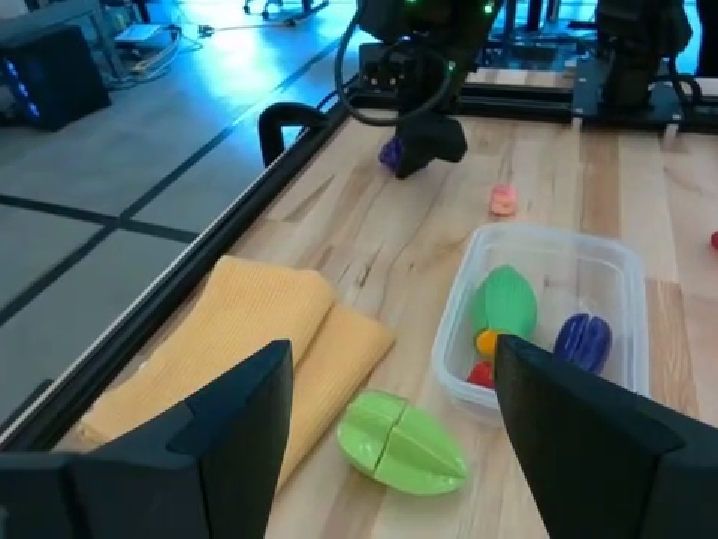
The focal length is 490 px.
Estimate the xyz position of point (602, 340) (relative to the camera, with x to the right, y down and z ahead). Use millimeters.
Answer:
(162, 47, 325)

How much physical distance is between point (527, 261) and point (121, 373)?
335 mm

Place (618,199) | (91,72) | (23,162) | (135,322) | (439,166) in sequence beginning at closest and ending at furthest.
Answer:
(135,322), (618,199), (439,166), (23,162), (91,72)

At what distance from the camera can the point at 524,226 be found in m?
0.394

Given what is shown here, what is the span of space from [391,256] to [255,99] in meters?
2.894

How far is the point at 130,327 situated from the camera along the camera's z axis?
15.05 inches

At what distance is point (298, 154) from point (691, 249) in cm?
42.7

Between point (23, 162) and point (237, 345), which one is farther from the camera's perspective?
point (23, 162)

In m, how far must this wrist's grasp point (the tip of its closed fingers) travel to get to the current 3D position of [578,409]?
0.045

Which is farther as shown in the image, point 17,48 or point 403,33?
point 17,48

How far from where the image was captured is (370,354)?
0.357m

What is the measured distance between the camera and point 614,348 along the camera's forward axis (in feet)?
1.135

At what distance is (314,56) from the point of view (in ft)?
11.992

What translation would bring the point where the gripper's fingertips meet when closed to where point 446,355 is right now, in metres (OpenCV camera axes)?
(0.047, 0.033, 0.194)

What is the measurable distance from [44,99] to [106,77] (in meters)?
0.686

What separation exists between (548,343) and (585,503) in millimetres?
315

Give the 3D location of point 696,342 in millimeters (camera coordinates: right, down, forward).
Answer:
(248, 53, 359)

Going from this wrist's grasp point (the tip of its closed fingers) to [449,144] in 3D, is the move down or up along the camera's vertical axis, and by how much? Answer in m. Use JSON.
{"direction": "up", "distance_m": 0.140}

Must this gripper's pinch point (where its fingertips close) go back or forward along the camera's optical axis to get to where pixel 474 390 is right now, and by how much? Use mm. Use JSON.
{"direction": "forward", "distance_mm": 172}

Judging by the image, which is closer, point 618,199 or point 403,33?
point 403,33

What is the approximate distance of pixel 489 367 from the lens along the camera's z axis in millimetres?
316

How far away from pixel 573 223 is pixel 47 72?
11.093 feet

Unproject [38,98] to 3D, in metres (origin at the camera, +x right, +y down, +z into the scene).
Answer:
(-1.946, -1.039, 2.869)

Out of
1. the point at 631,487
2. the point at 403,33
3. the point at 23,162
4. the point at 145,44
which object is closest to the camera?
the point at 631,487

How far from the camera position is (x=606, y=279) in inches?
15.19

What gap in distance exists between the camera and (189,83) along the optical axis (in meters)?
3.396

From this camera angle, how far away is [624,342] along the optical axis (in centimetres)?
31.9
